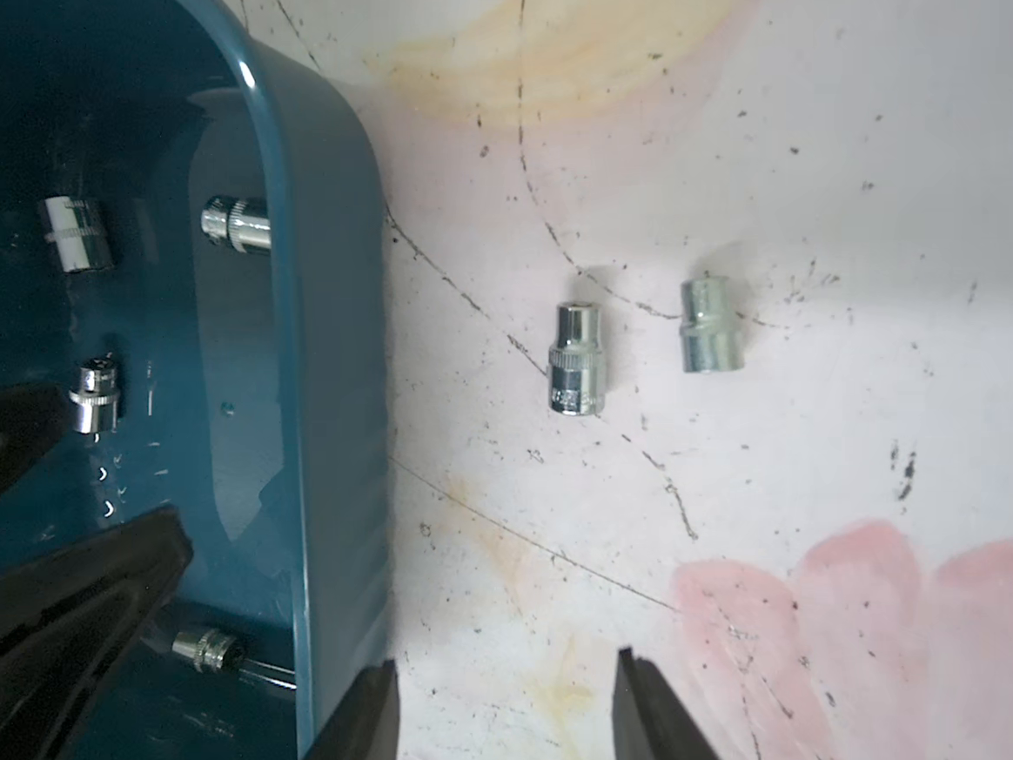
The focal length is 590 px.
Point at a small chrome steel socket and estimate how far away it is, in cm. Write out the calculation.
Pixel: (573, 358)
Endpoints: (576, 302), (576, 414)
Apparent span = 414 - 302 = 112 px
True span ≈ 3.0 cm
Depth = focal length * true span / apparent span = 590 * 3.0 / 112 = 15.8 cm
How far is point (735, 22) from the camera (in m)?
0.149
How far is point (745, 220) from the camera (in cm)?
15.7
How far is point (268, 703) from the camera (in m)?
0.240
